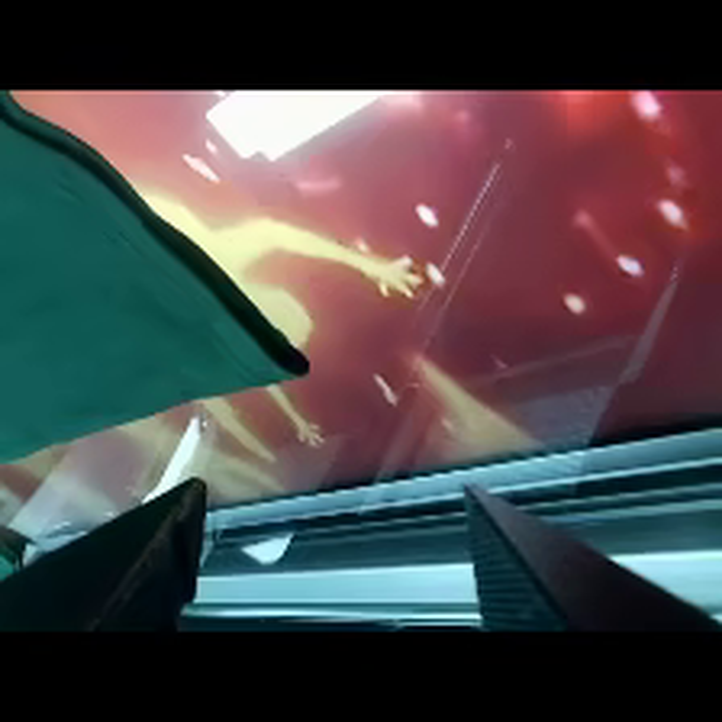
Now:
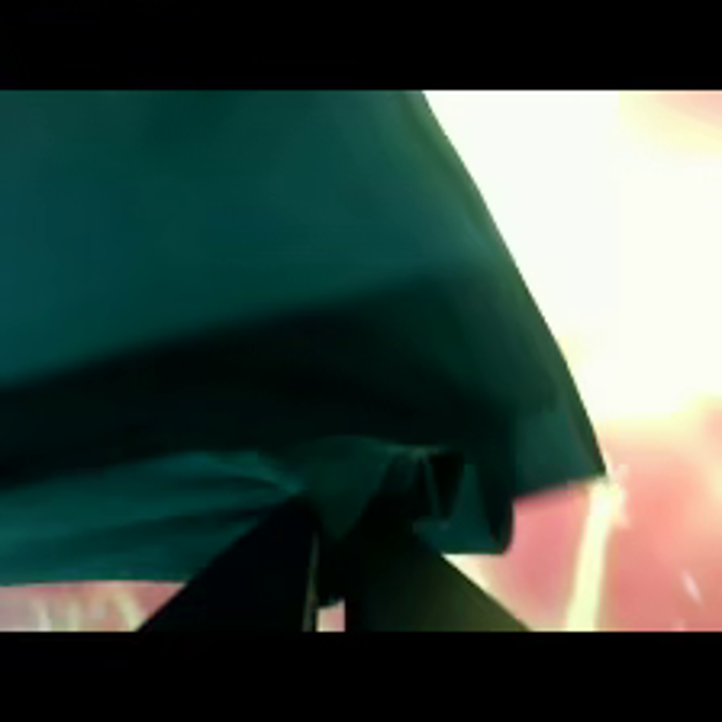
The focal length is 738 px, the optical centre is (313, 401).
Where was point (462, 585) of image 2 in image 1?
on the gripper
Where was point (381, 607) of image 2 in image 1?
on the gripper
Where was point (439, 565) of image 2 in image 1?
on the gripper
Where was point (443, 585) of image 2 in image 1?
on the gripper
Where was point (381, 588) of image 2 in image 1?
on the gripper
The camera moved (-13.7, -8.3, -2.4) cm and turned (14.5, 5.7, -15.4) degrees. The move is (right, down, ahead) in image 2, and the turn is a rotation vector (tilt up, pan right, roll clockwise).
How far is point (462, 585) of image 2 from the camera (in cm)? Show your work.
Match in image 1: it moves with the camera, so can't triangulate
Depth ≈ 10.6 cm
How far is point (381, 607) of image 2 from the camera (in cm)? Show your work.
Match in image 1: it moves with the camera, so can't triangulate
Depth ≈ 9.8 cm
